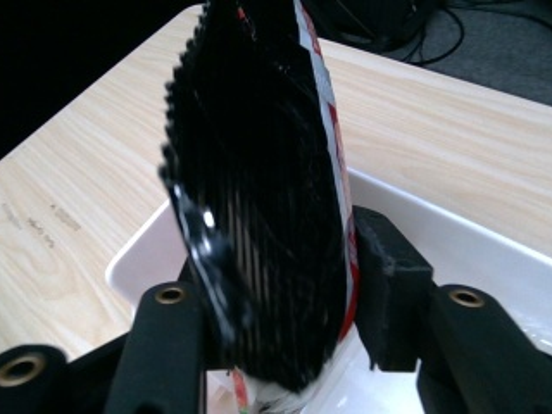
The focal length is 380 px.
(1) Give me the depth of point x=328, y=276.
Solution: 7.4 centimeters
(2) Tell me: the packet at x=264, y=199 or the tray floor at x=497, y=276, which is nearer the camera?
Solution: The packet
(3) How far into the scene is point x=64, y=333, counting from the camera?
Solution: 28.0 centimeters
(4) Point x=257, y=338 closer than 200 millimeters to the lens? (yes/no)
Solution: Yes
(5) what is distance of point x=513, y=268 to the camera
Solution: 17.2 centimeters
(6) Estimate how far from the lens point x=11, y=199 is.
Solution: 36.7 centimeters
